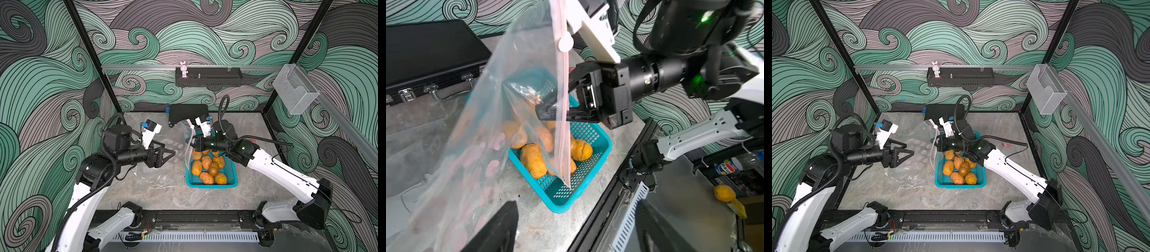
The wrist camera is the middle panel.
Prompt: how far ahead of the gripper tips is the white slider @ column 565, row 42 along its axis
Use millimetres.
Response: Something like 95 millimetres.

